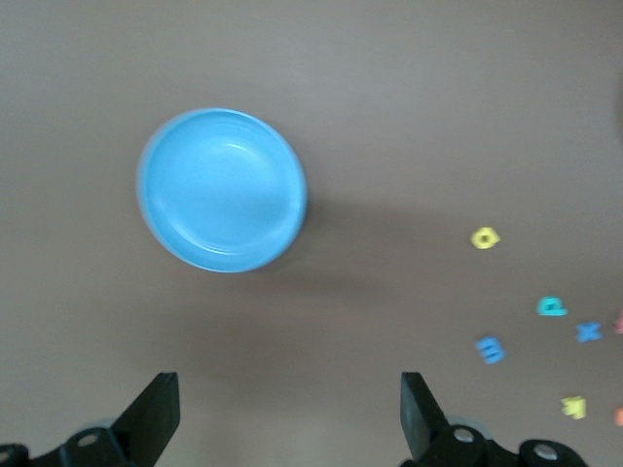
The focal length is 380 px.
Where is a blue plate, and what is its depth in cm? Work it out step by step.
Pixel: (221, 189)
Edge pixels: (137, 190), (306, 190)
Apparent size = 306 - 137 = 169 px
Physical size ≈ 20.2 cm
Distance from the camera = focal length × physical size / apparent size = 380 × 20.2 / 169 = 45.4 cm
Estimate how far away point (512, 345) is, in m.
0.522
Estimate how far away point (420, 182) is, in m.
0.466
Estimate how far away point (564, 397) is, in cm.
54.2
